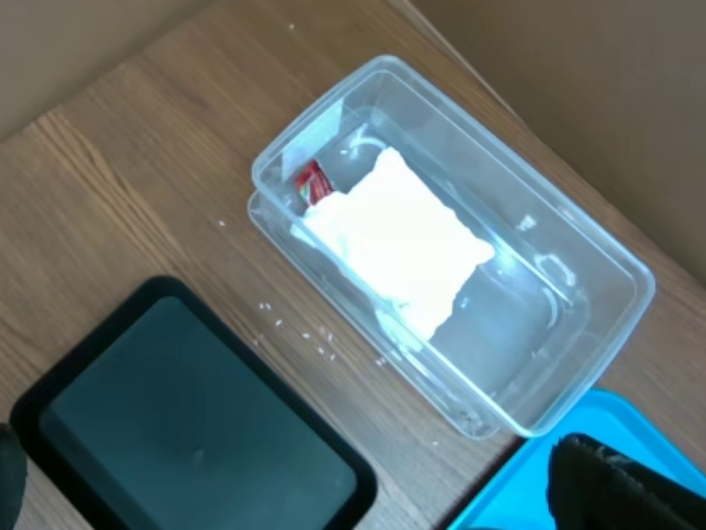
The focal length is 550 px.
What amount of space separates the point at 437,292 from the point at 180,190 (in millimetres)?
274

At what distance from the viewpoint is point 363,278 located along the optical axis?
1.706ft

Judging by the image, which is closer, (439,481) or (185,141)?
(439,481)

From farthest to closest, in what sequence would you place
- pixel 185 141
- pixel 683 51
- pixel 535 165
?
pixel 535 165 → pixel 185 141 → pixel 683 51

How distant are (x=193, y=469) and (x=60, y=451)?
11.7 cm

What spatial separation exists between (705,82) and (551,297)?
22.3 centimetres

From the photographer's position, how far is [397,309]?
52.3 centimetres

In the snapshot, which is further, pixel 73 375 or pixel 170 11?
pixel 170 11

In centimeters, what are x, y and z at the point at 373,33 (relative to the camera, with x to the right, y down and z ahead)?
(2.2, -27.1, 64.5)

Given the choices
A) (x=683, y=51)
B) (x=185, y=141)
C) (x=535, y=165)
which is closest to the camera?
(x=683, y=51)

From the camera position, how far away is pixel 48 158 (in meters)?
0.528

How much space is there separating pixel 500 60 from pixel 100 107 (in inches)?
17.12

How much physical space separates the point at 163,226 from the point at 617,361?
46.9 centimetres

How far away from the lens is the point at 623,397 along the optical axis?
1.852ft

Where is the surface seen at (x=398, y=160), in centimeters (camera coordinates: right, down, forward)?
(4.5, -10.8, 57.3)

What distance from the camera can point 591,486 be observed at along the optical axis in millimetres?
88

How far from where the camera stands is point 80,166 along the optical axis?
1.745ft

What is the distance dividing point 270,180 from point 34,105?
26.7cm

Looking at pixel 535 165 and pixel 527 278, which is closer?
pixel 527 278

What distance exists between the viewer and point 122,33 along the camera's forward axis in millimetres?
551

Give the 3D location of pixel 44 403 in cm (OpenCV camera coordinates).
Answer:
(-27.2, 12.3, 45.8)

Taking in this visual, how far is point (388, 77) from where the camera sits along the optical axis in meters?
0.515

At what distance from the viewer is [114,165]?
0.539 meters
